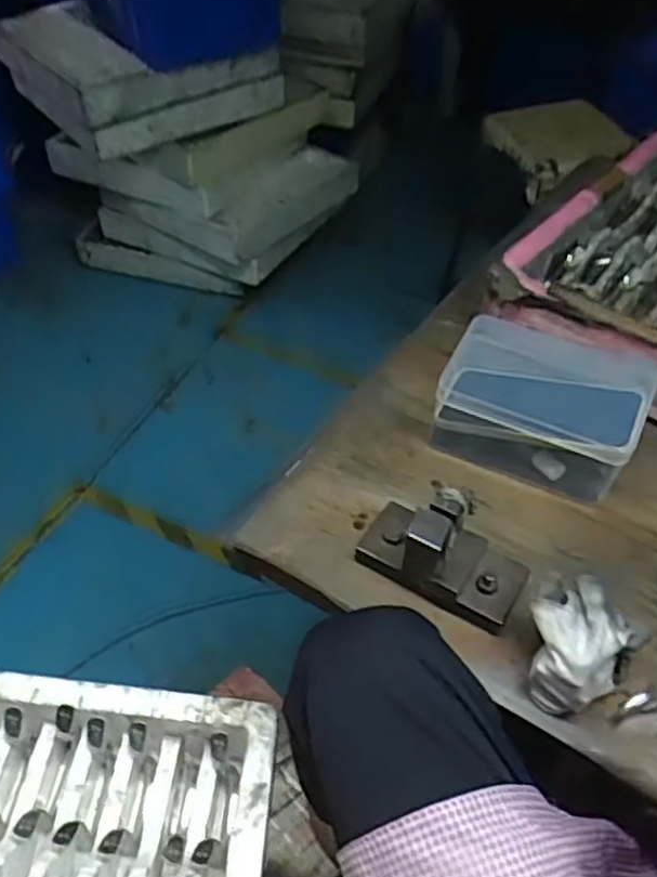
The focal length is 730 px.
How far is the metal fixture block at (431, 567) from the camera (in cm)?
58.7
